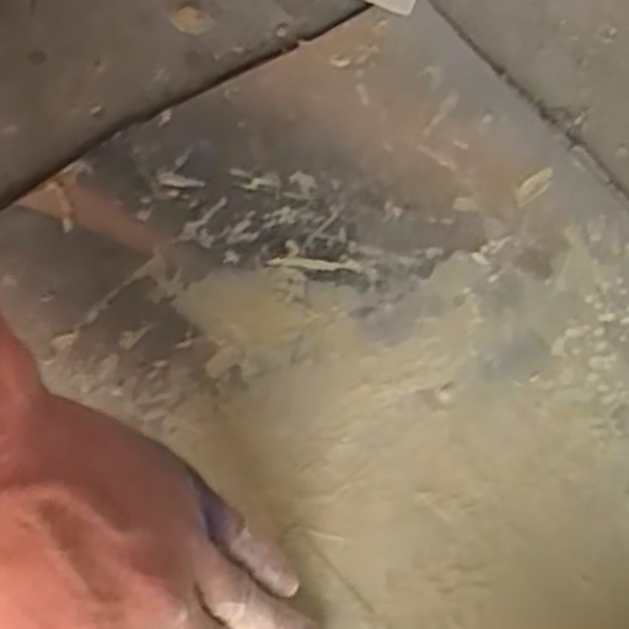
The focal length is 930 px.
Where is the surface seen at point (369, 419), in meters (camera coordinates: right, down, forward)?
(0.022, 0.042, 0.394)

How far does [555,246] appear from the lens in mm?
430

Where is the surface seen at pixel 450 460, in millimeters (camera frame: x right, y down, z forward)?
(55, 57, 391)

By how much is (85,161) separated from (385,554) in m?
0.214

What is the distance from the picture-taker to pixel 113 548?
11.18 inches

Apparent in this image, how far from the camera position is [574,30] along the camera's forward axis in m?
0.485

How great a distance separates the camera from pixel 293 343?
0.406m

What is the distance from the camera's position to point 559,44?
0.481 m

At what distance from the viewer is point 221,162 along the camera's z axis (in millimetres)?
430

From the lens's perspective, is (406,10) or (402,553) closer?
(402,553)

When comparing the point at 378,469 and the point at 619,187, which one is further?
the point at 619,187

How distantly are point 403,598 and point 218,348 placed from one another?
12.2cm

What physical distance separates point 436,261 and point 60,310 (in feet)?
0.547

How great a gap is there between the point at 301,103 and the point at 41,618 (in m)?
0.262

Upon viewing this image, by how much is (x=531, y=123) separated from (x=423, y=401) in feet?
0.506

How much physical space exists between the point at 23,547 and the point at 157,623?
0.046 metres

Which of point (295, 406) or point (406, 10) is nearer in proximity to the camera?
point (295, 406)

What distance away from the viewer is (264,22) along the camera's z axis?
46.9 cm

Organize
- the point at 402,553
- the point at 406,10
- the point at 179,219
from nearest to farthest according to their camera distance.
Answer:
the point at 402,553 < the point at 179,219 < the point at 406,10

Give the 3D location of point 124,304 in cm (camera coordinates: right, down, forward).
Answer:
(-8.2, -0.5, 40.5)

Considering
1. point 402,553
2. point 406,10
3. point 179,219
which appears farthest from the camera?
point 406,10

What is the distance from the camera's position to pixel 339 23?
465 mm

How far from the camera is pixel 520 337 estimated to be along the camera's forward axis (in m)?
0.414
